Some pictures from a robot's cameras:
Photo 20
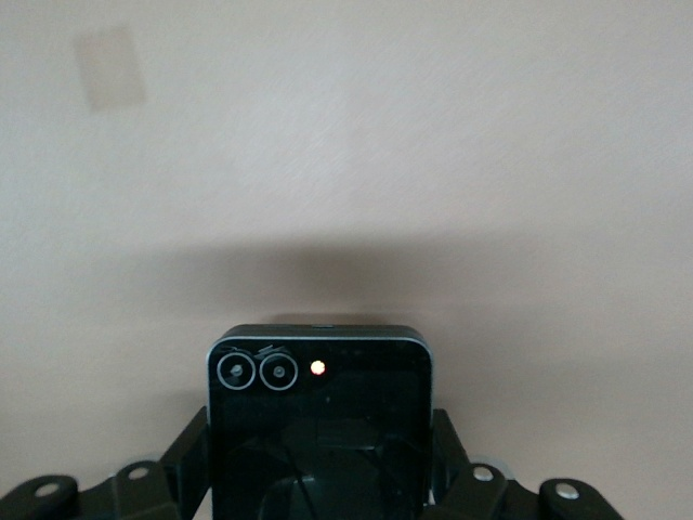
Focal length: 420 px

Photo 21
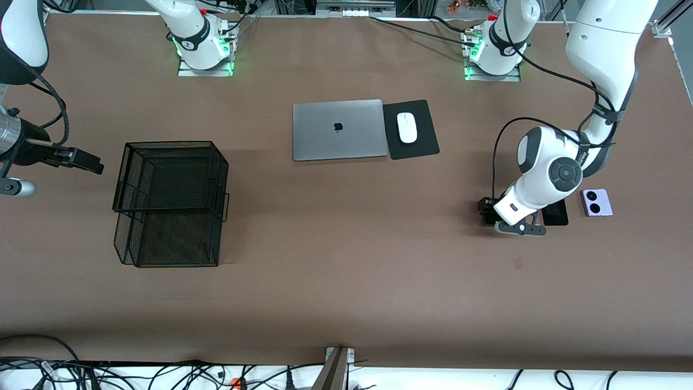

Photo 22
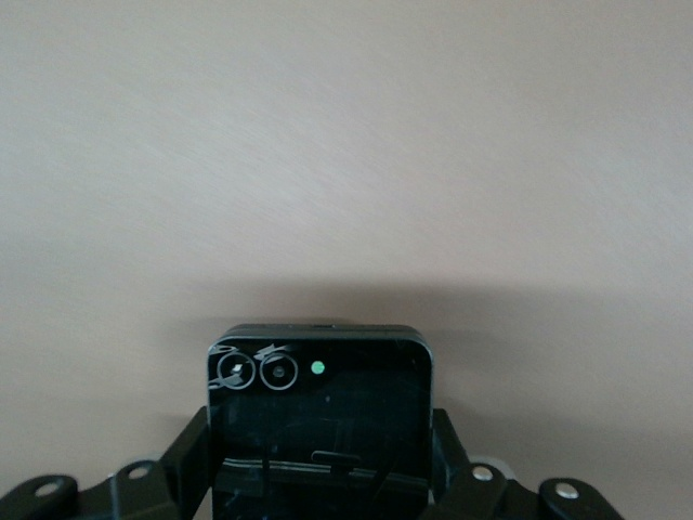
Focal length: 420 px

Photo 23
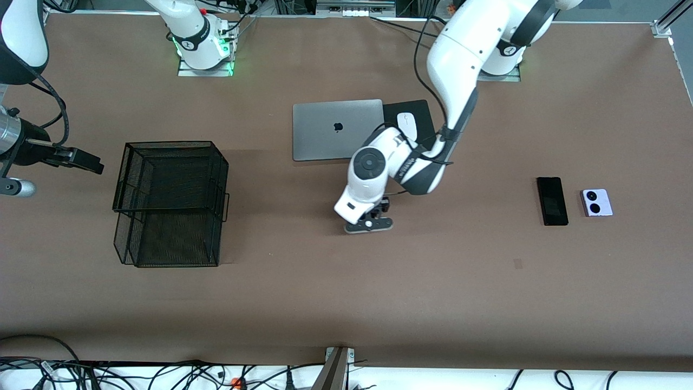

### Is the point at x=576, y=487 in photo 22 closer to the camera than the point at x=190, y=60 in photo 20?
yes

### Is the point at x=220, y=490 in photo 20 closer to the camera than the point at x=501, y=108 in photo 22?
yes

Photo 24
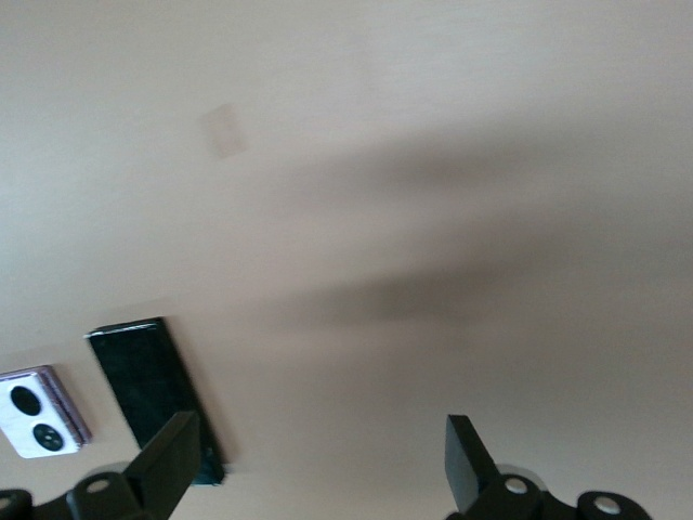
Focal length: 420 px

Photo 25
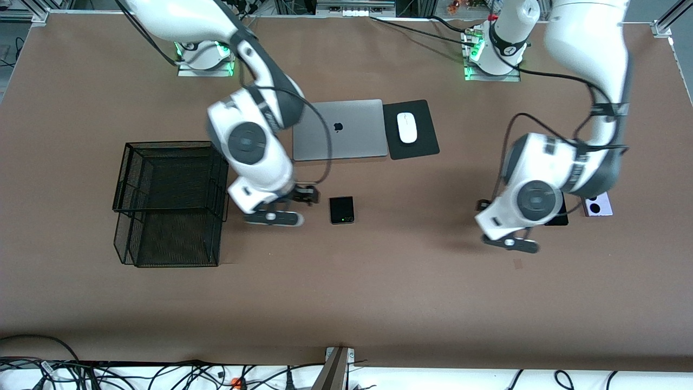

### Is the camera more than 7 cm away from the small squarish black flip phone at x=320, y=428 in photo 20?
yes

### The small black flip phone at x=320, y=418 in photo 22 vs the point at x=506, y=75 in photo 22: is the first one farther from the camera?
no

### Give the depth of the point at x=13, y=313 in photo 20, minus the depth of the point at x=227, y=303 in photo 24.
-13.2 cm

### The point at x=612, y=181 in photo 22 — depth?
~16.3 cm

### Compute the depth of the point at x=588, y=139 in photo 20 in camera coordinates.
~17.0 cm

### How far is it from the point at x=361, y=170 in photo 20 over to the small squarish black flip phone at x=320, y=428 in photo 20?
~9.8 cm

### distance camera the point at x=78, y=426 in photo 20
~18.3 cm

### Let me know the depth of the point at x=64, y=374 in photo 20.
~17.9 cm

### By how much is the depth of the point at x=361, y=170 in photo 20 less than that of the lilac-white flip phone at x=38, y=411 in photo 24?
20.0 cm

